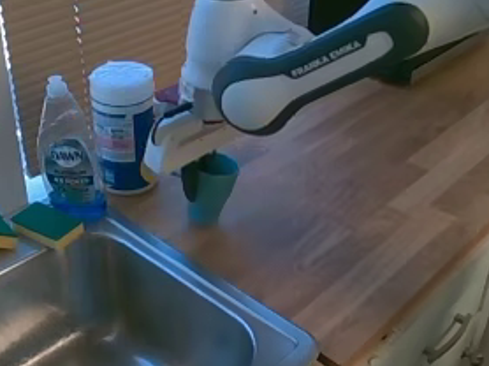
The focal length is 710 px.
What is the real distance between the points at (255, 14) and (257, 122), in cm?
14.6
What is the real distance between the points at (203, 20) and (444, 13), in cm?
28.8
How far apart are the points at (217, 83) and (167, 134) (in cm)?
13.3
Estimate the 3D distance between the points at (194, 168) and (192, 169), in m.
0.004
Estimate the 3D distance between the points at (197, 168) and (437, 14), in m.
0.43
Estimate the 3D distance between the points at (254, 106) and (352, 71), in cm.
11.6
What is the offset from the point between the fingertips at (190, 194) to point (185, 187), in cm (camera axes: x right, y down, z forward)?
-0.8, -1.2, -1.8
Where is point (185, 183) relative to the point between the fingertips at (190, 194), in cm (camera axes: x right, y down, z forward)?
-0.8, -1.7, -2.3
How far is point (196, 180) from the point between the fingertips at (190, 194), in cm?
4.0
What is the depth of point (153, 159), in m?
0.96
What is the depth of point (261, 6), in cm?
88.0
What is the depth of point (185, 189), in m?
1.08
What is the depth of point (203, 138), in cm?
100.2
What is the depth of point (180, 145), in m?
0.97
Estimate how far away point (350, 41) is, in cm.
74.7
